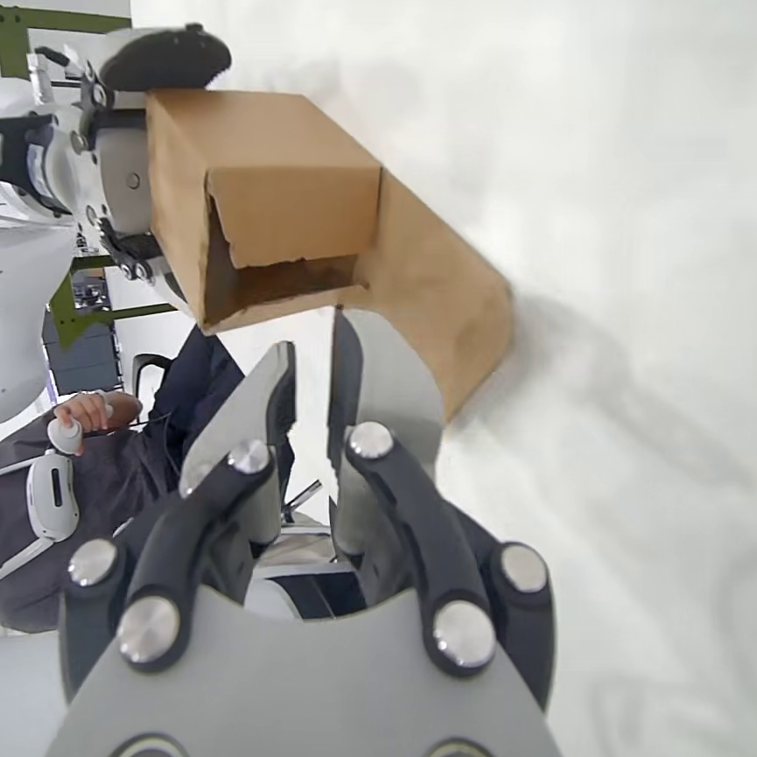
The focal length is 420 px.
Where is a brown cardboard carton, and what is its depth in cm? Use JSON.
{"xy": [276, 216], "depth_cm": 16.8}
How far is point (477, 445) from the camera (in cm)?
16.8
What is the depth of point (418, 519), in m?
0.070
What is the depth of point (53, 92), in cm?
25.5
